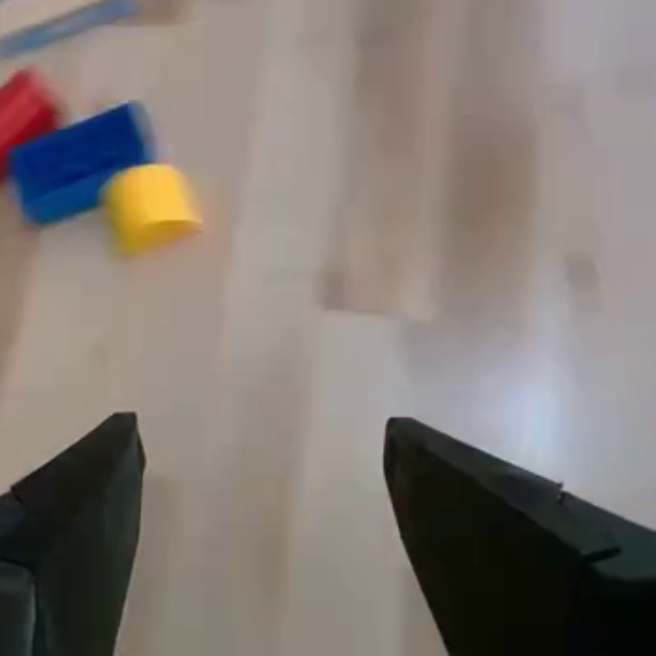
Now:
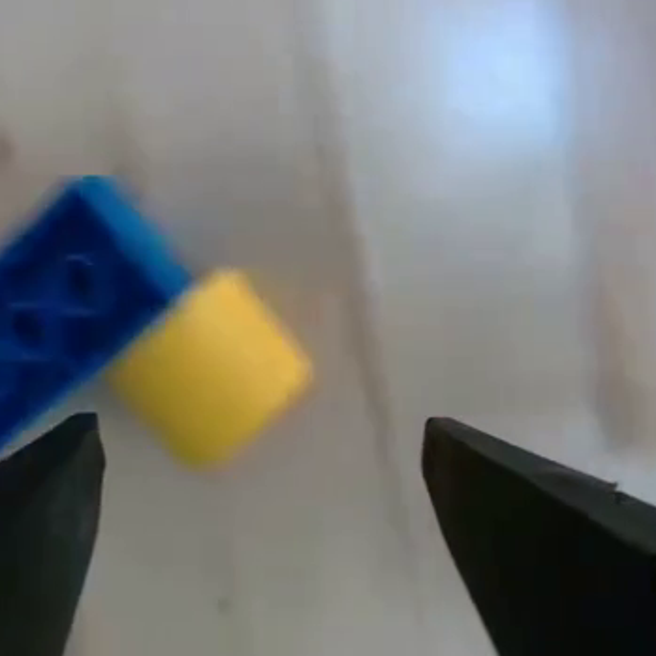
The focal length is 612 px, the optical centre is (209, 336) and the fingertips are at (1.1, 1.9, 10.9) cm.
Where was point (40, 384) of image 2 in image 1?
[76, 176]
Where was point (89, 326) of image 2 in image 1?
[108, 159]
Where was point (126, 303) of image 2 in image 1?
[129, 154]
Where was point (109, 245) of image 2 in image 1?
[131, 130]
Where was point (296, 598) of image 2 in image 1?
[143, 358]
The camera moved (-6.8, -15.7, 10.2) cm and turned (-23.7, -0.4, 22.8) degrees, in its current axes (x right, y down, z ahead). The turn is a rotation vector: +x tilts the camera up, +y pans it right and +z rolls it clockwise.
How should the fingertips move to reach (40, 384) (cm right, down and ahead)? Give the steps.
Match in image 1: (76, 176)
Lens distortion: small
Without the rotation = (76, 176) rotated by (23.7, 0.4, -22.8) degrees = (-65, -54)
Shift in y = -54 - 384 = -438 px
Pixels from centre = -54 - 336 = -390 px
Depth = (focal length * move down - pixels from centre * move ahead) / shift = (612 * (-15.7) - (-390) * 10.2) / (-438) = (-9608.4 - (-3978)) / (-438) = -5630.4 / (-438) = 12.9 cm
Right of the camera = (x - centre x) * depth / focal length = (40 - 209) * 12.9 / 612 = -3.6 cm
Down from the camera = (y - centre y) * depth / focal length = (384 - 336) * 12.9 / 612 = 1.0 cm
Offset = (right, down, depth) - fingertips = (-3.6, 1.0, 12.9) - (1.1, 1.9, 10.9) = (-4.7, -0.9, 2.0) cm
Between the fingers? no
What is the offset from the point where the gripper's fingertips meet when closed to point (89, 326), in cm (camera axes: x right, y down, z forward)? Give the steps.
Match in image 1: (108, 159)
Lens distortion: small
Without the rotation = (108, 159) rotated by (23.7, 0.4, -22.8) degrees = (-42, -93)
Shift in y = -93 - 326 = -419 px
Pixels from centre = -93 - 336 = -429 px
Depth = (focal length * move down - pixels from centre * move ahead) / shift = (612 * (-15.7) - (-429) * 10.2) / (-419) = (-9608.4 - (-4375.8)) / (-419) = -5232.6 / (-419) = 12.5 cm
Right of the camera = (x - centre x) * depth / focal length = (89 - 209) * 12.5 / 612 = -2.5 cm
Down from the camera = (y - centre y) * depth / focal length = (326 - 336) * 12.5 / 612 = -0.2 cm
Offset = (right, down, depth) - fingertips = (-2.5, -0.2, 12.5) - (1.1, 1.9, 10.9) = (-3.6, -2.1, 1.6) cm
Between the fingers? no
